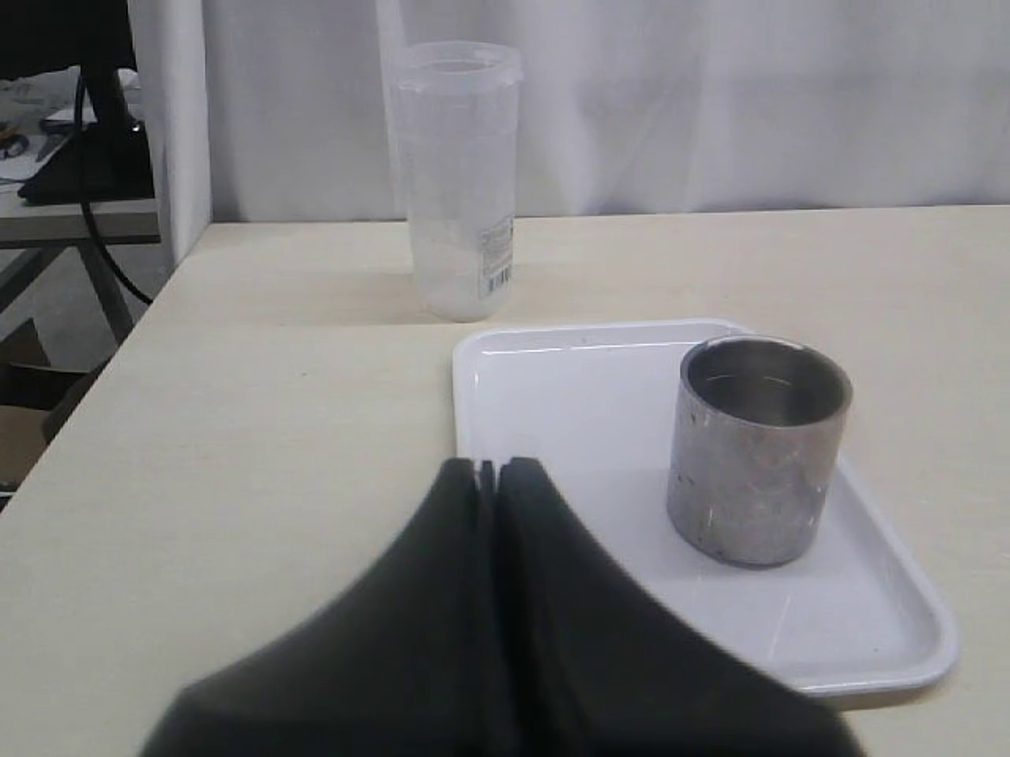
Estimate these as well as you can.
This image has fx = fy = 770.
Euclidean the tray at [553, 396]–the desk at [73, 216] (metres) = 0.517
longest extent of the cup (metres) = 0.103
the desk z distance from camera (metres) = 0.717
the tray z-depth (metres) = 0.457
